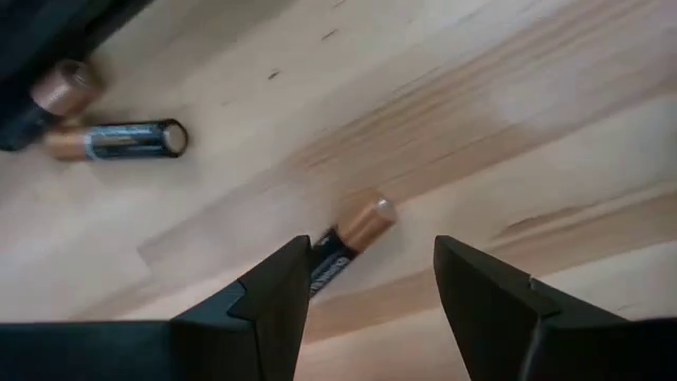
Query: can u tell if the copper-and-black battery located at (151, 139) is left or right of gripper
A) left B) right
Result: A)
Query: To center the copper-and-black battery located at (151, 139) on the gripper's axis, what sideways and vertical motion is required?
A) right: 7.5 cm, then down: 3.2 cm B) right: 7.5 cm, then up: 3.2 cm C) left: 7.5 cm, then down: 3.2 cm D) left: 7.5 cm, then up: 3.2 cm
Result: D)
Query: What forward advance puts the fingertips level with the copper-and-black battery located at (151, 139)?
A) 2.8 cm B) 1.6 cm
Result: B)
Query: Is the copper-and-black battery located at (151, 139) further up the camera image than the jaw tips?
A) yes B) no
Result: A)
